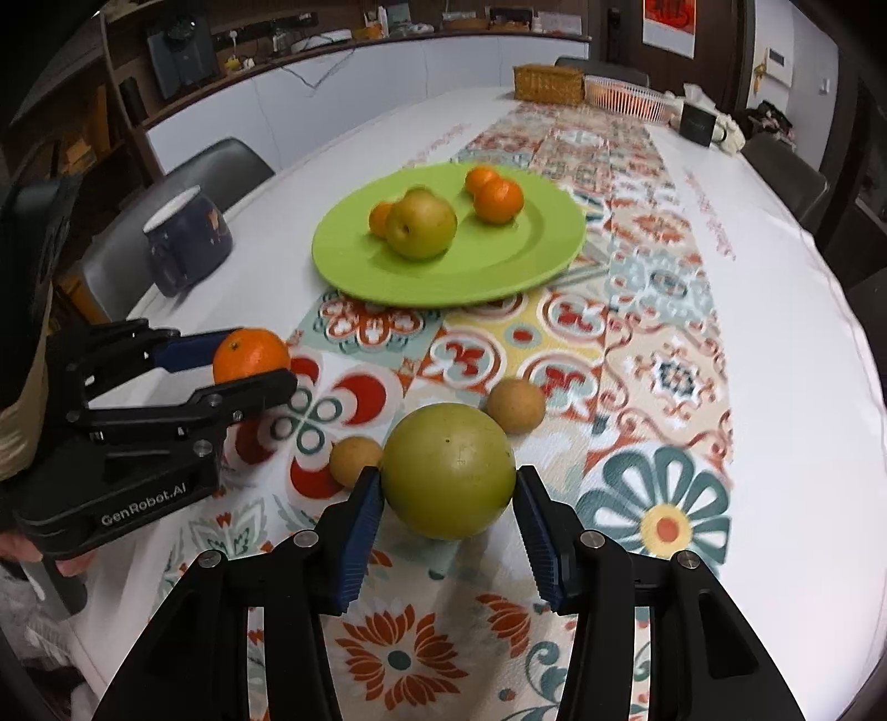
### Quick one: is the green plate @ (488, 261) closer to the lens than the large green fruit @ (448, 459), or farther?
farther

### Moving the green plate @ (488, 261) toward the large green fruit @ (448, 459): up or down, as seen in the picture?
down

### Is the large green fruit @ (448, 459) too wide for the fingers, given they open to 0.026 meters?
yes

